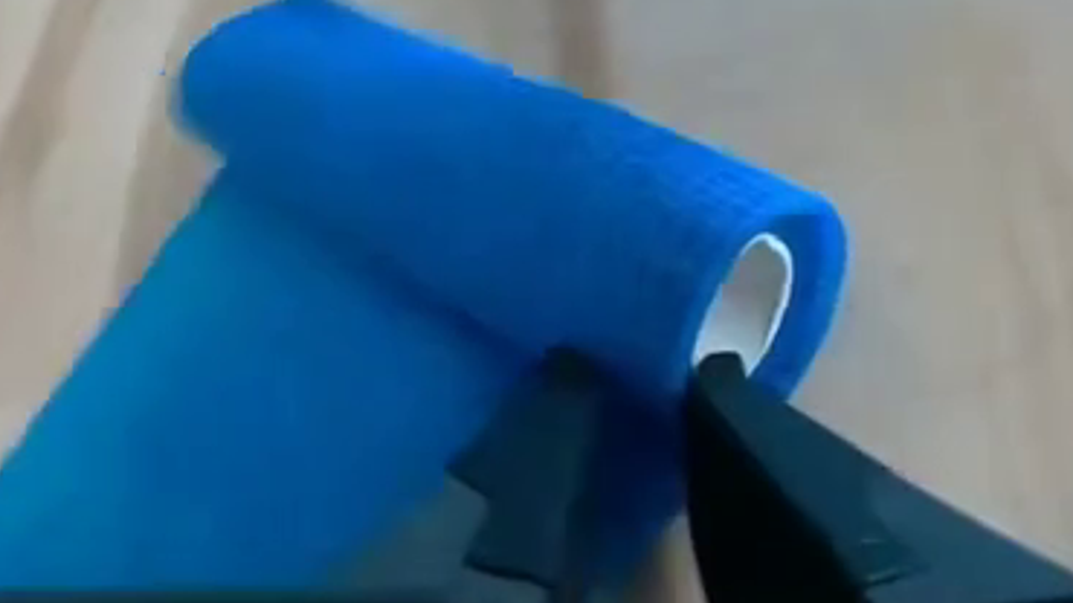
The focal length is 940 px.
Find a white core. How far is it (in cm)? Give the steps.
Pixel: (761, 288)
Edge pixels: (727, 353), (778, 239)
Size in the image = sqrt((778 - 727)**2 + (353 - 239)**2) = 125 px
Actual size ~ 1.4 cm
Depth = focal length * actual size / size in the image = 940 * 1.4 / 125 = 10.5 cm
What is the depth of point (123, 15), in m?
0.228
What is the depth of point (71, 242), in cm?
18.7
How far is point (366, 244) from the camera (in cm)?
12.5
